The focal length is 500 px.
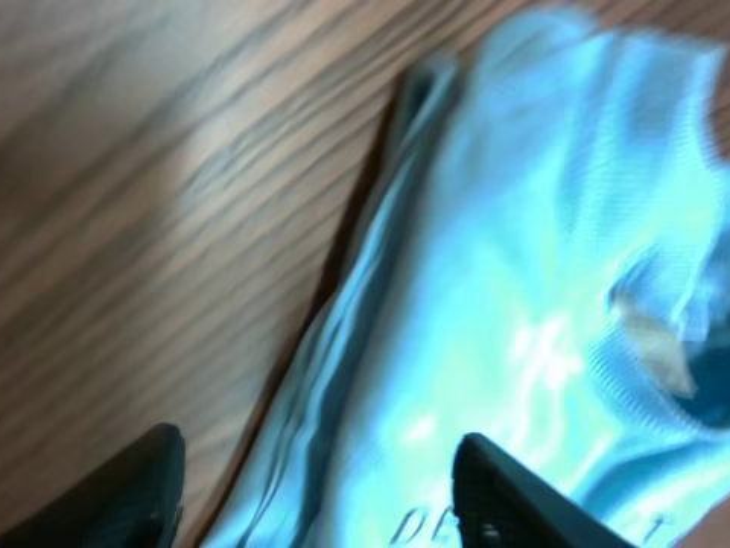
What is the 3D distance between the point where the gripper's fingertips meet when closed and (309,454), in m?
0.088

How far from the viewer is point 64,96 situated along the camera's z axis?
12.4 cm

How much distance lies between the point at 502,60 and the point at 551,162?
3.7 centimetres

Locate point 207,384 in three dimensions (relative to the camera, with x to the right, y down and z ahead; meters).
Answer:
(-0.053, 0.037, 0.161)

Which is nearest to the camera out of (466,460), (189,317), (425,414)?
(466,460)

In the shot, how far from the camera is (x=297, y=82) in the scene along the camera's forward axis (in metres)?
0.149

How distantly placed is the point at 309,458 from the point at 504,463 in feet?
0.370

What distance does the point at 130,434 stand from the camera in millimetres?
155

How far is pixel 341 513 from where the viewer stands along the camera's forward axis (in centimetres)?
17.7

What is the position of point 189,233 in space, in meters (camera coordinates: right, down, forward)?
(-0.054, -0.012, 0.147)

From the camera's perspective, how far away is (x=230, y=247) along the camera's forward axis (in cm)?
15.3

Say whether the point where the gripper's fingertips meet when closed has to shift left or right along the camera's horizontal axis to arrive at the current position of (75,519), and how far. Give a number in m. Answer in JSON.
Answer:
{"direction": "left", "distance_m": 0.026}

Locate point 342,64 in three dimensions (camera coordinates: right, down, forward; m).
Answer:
(-0.007, -0.065, 0.154)

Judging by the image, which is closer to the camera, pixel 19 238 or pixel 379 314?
pixel 19 238

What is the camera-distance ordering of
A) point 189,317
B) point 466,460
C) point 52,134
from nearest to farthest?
point 466,460
point 52,134
point 189,317

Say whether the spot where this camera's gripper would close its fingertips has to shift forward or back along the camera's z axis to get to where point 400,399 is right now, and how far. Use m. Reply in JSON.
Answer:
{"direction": "forward", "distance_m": 0.074}

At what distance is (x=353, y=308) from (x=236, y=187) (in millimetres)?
56

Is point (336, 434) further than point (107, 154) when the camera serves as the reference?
Yes

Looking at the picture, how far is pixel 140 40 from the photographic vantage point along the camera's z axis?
0.420 ft

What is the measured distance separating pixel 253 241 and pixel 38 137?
0.065 metres

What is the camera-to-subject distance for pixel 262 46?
14.2cm

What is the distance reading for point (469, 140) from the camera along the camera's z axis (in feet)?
0.532

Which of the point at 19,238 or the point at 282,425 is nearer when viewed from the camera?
the point at 19,238

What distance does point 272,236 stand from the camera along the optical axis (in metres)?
0.158

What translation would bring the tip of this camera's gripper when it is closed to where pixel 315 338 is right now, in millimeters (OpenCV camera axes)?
(-8, -12, 76)

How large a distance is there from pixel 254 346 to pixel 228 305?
18 millimetres

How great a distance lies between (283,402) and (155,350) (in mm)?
48
